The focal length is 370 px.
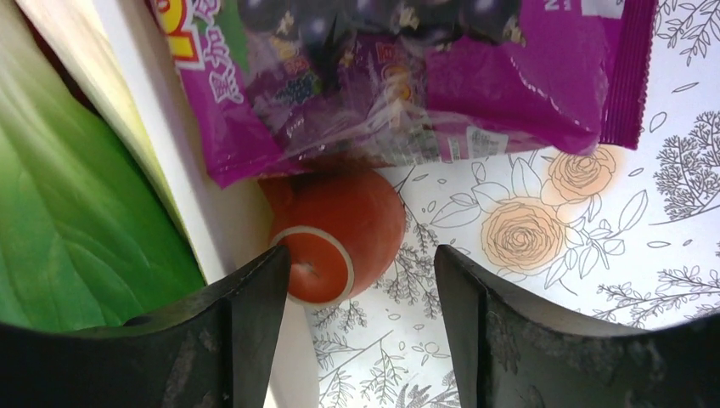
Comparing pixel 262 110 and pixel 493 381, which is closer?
pixel 493 381

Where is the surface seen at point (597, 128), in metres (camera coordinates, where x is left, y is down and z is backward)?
(-0.062, -0.021, -0.096)

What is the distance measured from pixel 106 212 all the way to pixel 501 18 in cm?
16.4

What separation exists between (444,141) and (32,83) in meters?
0.166

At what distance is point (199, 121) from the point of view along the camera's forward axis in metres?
0.115

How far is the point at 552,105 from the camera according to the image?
94 mm

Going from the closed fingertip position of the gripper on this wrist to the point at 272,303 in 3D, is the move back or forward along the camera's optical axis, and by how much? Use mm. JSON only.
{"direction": "back", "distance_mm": 27}

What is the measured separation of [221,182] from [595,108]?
114 millimetres

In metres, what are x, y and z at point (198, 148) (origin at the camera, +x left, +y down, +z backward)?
(0.054, -0.020, -0.119)

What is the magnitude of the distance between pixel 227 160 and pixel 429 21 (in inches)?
2.86

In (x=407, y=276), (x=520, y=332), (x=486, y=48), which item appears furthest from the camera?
(x=407, y=276)

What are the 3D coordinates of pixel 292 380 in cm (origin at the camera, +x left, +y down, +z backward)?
(3.3, 7.9, -16.8)

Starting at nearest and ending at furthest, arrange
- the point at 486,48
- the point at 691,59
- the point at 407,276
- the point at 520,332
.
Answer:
the point at 520,332 < the point at 486,48 < the point at 691,59 < the point at 407,276

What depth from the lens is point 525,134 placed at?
10.3cm

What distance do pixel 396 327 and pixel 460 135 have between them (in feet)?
0.445

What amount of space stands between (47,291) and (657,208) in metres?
0.258

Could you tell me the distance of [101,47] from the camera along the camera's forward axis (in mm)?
151

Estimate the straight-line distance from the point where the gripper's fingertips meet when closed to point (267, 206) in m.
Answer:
0.049

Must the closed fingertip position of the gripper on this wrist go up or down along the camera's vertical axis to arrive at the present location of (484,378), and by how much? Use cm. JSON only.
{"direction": "down", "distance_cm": 2.4}

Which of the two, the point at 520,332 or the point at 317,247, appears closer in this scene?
the point at 520,332

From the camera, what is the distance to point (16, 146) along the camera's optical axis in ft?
0.455

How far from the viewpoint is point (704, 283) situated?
17.0 centimetres

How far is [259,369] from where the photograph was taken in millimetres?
109

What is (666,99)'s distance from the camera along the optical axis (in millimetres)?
149

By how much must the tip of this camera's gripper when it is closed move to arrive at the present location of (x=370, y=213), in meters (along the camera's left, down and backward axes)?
(-0.004, -0.016, -0.009)

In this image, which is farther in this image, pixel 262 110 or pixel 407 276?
pixel 407 276

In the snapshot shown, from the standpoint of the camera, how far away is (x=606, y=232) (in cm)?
17.2
